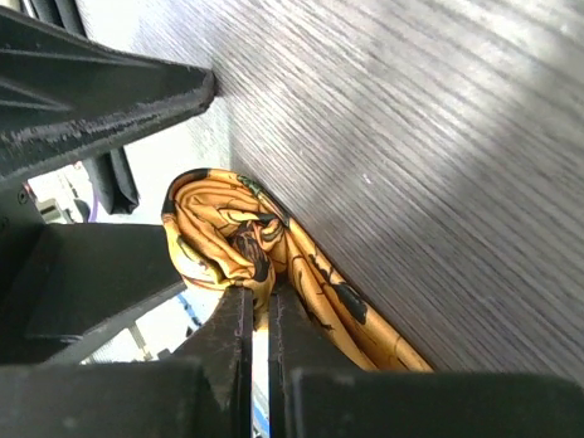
[request] Can you tell how far the surface at 130,171 is from the camera?
A) 20 cm
B) 33 cm
[reply] B
[request] Can you tell how far the surface at 327,9 is from the camera?
A) 8 cm
B) 5 cm
[reply] A
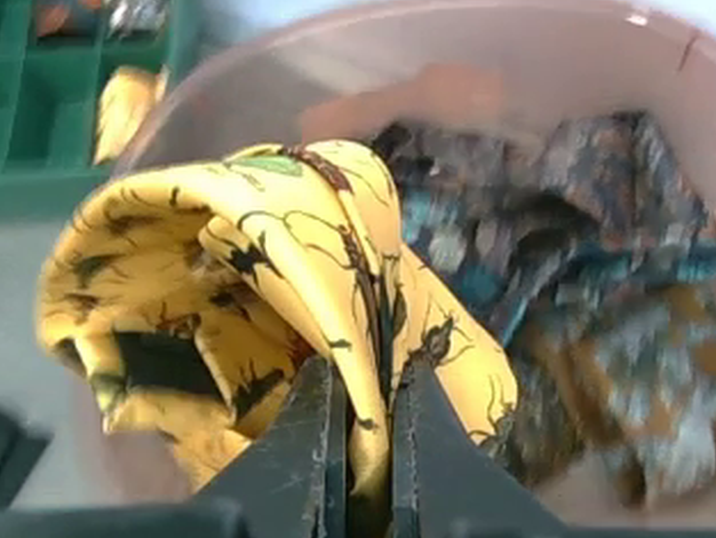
[request] Can you tell how far the surface at 236,413 is from the camera?
A) 23 cm
B) 33 cm
C) 48 cm
D) 16 cm
[reply] D
[request] Can you tell how far the surface at 426,397 is from the camera?
A) 12 cm
B) 6 cm
C) 3 cm
[reply] A
